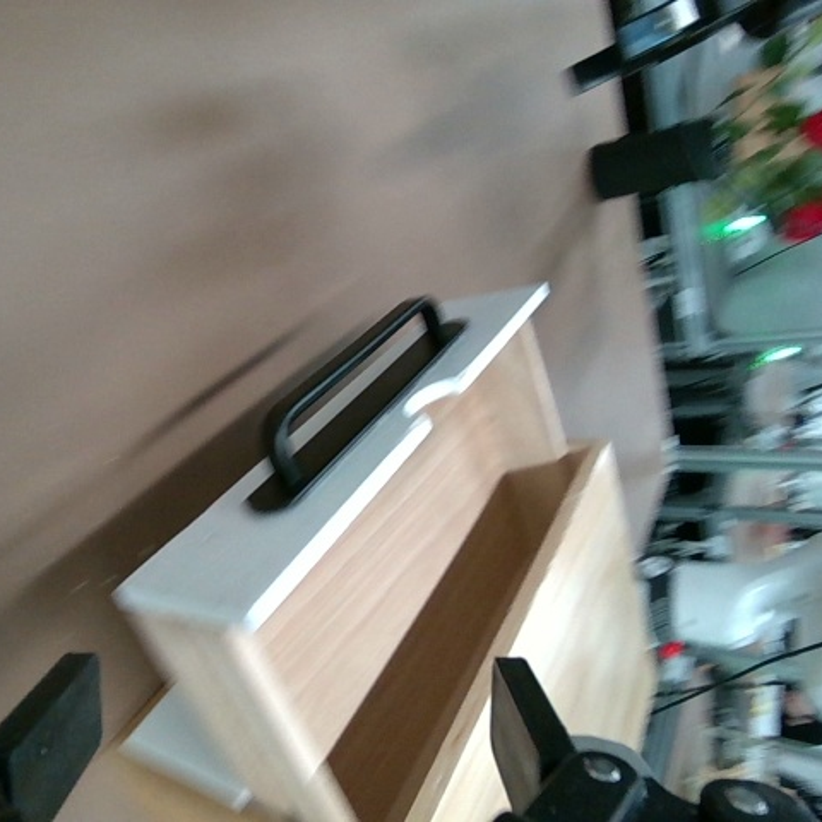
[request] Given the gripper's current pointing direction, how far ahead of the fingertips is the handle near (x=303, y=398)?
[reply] roughly 0.18 m
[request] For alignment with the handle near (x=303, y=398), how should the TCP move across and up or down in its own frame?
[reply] left: 0.01 m / up: 0.06 m
